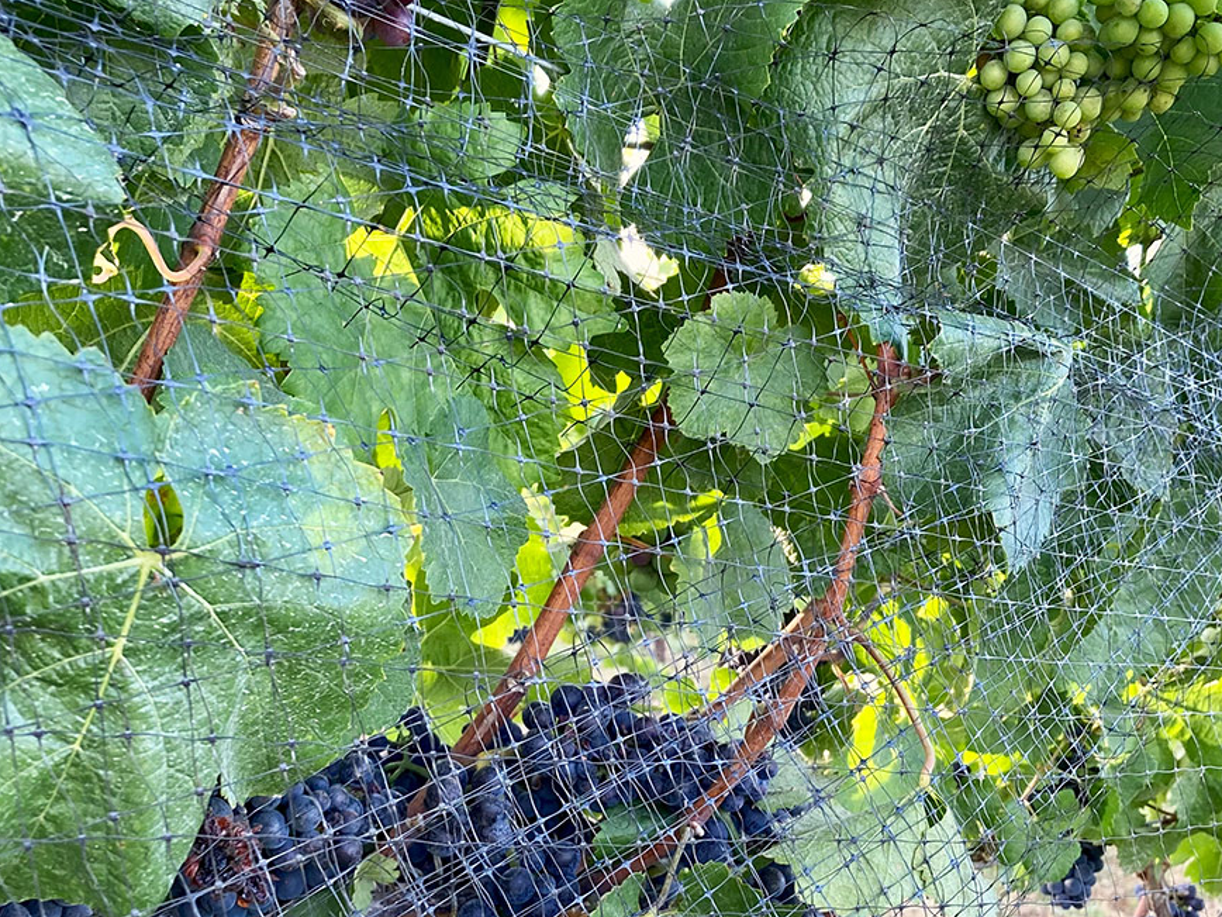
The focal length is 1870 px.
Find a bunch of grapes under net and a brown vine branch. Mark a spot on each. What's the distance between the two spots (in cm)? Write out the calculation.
Bunch of grapes under net: pixel (1100, 52), depth ≈ 76.0 cm
Brown vine branch: pixel (220, 193), depth ≈ 60.2 cm
Offset across the image ≈ 34.3 cm
Depth offset = 76.0 - 60.2 = 15.8 cm
Straight-line distance = √(offset across the image² + depth offset²) = √(34.3² + 15.8²) = 37.8 cm
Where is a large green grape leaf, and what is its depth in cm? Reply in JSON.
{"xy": [682, 76], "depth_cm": 72.8}
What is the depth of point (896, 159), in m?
0.77
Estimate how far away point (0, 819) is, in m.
0.54
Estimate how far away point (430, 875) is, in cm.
68.7
